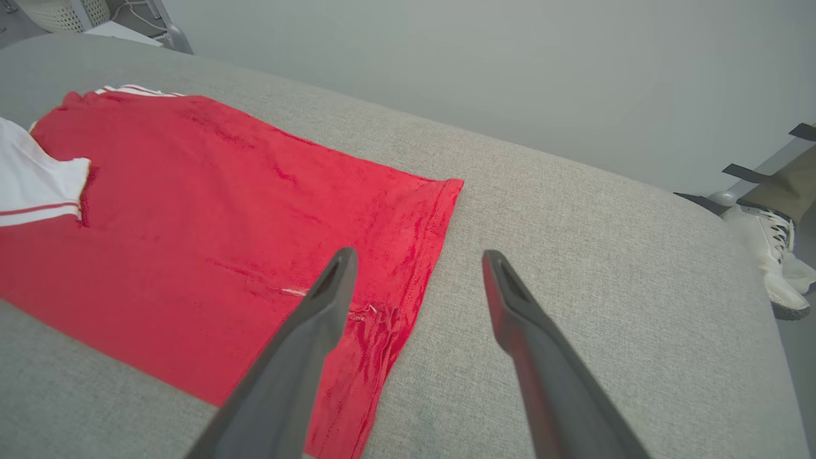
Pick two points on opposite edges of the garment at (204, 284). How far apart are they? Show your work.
Physical span ~ 23.4 cm
Endpoints: (172, 384), (259, 120)
Span in the image = sqrt((259 - 172)**2 + (384 - 120)**2) = 278 px
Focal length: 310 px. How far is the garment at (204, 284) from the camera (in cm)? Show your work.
Depth = focal length * physical span / span in the image = 310 * 23.4 / 278 = 26.1 cm
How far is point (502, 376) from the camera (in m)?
0.22
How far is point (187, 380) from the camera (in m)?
0.21
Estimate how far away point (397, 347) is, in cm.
22.2
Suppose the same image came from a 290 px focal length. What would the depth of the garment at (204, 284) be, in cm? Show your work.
Depth = focal length * physical span / span in the image = 290 * 23.4 / 278 = 24.4 cm
